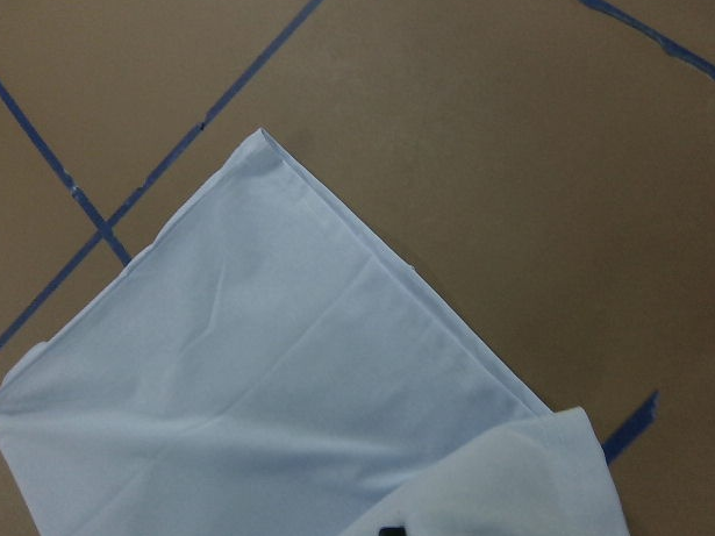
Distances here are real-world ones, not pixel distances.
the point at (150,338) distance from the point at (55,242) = 14.9 centimeters
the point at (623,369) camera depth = 32.2 centimeters
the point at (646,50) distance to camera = 36.6 centimeters
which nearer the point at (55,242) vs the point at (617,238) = the point at (617,238)
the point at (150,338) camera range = 43.7 centimeters
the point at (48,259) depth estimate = 49.3 centimeters
